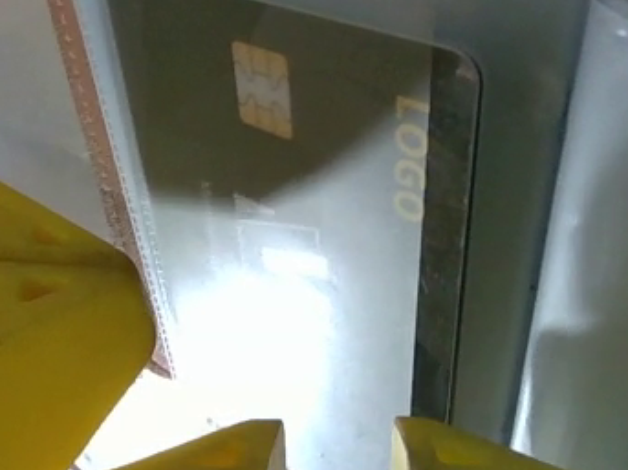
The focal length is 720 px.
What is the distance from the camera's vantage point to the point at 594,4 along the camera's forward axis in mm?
62

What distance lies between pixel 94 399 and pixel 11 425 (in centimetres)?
1.3

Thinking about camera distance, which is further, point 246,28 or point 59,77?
point 59,77

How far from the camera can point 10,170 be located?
175mm

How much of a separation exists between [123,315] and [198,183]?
21 mm

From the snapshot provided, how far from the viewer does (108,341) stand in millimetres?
102

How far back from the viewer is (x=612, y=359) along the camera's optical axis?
7.7 centimetres

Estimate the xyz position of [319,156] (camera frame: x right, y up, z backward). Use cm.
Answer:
(0.1, 1.0, -8.7)

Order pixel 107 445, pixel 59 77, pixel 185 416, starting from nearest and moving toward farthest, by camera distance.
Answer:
1. pixel 59 77
2. pixel 185 416
3. pixel 107 445

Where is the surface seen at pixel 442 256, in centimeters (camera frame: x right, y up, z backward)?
(1.5, -0.2, -8.4)

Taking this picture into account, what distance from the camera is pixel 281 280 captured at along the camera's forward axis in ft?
0.344

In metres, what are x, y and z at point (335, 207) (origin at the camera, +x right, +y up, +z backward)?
(0.003, 0.003, -0.090)

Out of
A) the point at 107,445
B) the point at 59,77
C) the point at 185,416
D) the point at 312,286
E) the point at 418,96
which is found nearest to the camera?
the point at 418,96

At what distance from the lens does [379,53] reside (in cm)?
7.4

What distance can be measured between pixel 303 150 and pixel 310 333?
32 mm

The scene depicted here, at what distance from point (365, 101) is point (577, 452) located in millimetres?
49

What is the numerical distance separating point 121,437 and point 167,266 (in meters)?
0.115

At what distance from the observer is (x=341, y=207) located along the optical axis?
8.9cm

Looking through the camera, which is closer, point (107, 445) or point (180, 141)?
point (180, 141)

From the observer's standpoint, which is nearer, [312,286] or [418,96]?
[418,96]

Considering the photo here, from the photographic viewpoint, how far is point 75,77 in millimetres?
116

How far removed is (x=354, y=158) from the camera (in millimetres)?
83

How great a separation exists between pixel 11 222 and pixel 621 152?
8.5 centimetres
